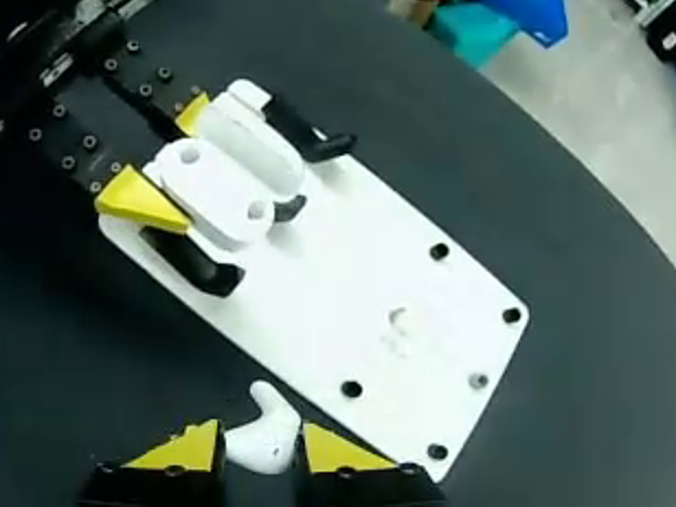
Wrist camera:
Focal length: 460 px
Find the depth of the surface at (x=382, y=314). Write numbers in words.

Three hundred eighteen millimetres.

Out of the surface at (x=411, y=347) and the surface at (x=573, y=273), which one is the farther away?

The surface at (x=573, y=273).

I want to know how far the surface at (x=562, y=393) is from the camera. Write numbers in words.

Three hundred sixty-two millimetres.

camera to the surface at (x=620, y=354) distance pls
Write numbers in words.

Three hundred ninety-eight millimetres.

